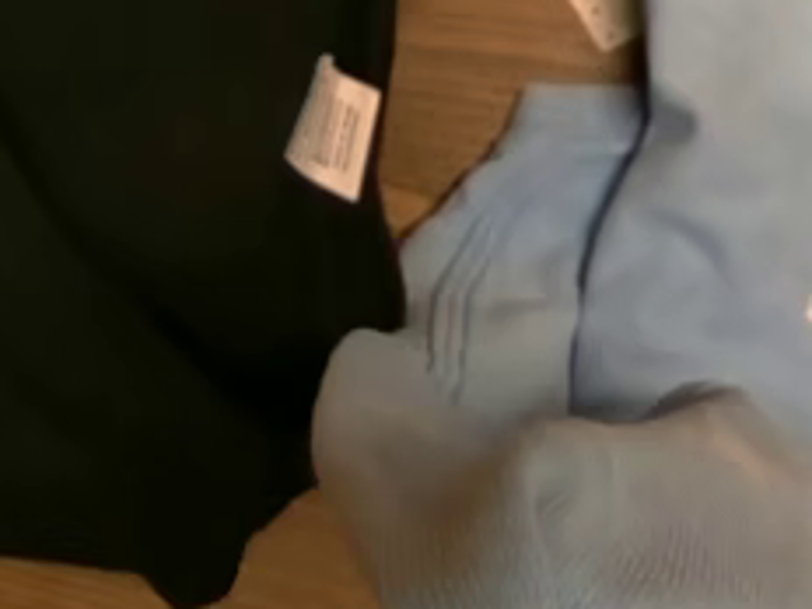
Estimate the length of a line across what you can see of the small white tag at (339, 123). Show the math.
Physical span ≈ 2.5 cm
Opposite edges: (318, 183), (355, 81)
Span in the image = √((355 - 318)² + (183 - 81)²) = 109 px
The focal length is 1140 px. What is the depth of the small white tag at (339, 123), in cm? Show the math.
Depth = focal length · physical span / span in the image = 1140 · 2.5 / 109 = 26.1 cm
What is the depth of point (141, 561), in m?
0.271
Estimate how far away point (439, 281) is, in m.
0.336
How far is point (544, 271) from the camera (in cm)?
34.2
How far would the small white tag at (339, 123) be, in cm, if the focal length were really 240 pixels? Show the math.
Depth = focal length · physical span / span in the image = 240 · 2.5 / 109 = 5.5 cm
